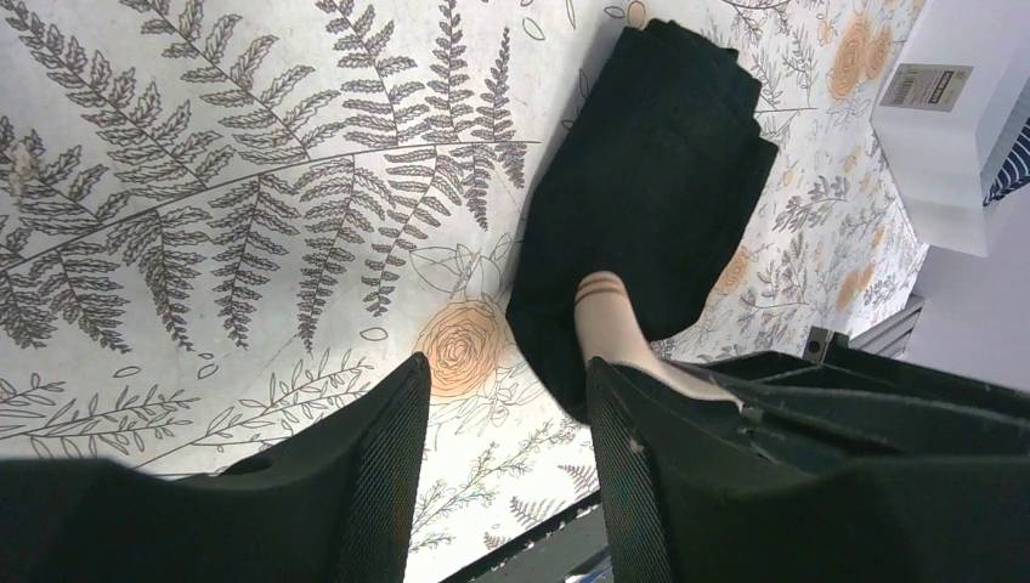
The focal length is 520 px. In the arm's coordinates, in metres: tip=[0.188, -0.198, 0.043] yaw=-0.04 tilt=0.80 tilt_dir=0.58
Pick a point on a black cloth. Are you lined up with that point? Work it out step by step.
Black cloth: at (649, 191)
Spot straight below the gripper: (439, 316)
Error right in the image ≈ 0.082 m
Error up in the image ≈ 0.033 m
Image right, in the arm's axes = (cos(yaw), sin(yaw)) = (cos(-0.04), sin(-0.04)) = (0.999, -0.040)
Image up, in the arm's axes = (-sin(yaw), cos(yaw)) = (0.040, 0.999)
Move = error right × image right + error up × image up = 0.082 × (0.999, -0.040) + 0.033 × (0.040, 0.999) = (0.083, 0.030) m
Goal = tip + move = (0.188, -0.198) + (0.083, 0.030) = (0.271, -0.168) m
Distance to move = √(0.083² + 0.030²) = 0.088 m
Lined up (within 0.02 m)? 0.088 ≥ 0.02, so no
